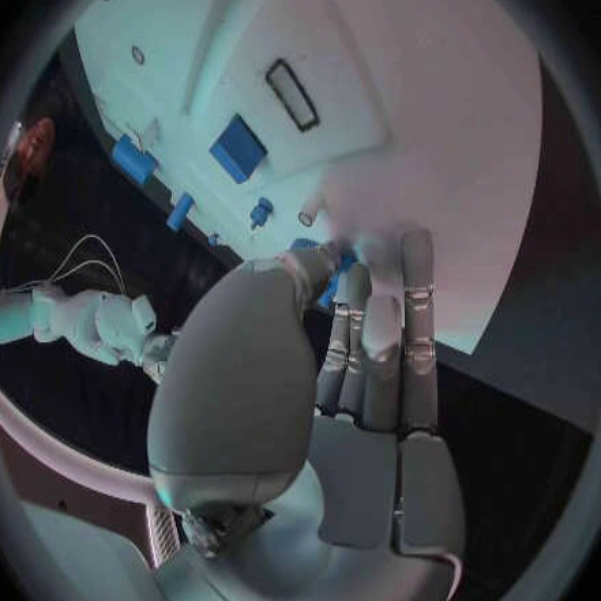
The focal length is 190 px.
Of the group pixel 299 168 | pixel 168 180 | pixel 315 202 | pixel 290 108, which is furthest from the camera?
pixel 168 180

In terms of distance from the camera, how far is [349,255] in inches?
5.34

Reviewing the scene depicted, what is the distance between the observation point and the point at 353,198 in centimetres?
9.0

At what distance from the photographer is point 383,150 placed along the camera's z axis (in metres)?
0.060

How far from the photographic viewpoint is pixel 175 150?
13.3 centimetres

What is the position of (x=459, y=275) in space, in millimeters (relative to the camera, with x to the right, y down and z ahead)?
(91, -12, 82)

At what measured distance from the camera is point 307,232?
14.4 centimetres

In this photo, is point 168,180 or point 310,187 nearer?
point 310,187

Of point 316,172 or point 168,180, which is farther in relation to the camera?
point 168,180

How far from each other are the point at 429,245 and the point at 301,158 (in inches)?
2.80

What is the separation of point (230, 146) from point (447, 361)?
0.920ft

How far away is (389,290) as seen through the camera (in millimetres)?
139

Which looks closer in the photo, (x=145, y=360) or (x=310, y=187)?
(x=310, y=187)

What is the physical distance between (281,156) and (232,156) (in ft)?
0.078

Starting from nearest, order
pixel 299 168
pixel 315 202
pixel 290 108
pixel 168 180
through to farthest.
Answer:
pixel 290 108, pixel 299 168, pixel 315 202, pixel 168 180

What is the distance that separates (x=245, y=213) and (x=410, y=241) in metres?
0.152

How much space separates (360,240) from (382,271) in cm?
2.8

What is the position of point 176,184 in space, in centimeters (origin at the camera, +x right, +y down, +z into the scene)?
(-16.9, -12.9, 20.0)

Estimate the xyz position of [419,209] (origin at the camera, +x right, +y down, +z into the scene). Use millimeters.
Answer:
(55, -34, 71)

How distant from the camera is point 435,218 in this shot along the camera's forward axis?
6.9 cm

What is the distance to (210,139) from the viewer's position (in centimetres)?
9.8

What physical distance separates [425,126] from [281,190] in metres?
0.093

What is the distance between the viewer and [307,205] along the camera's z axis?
102 millimetres
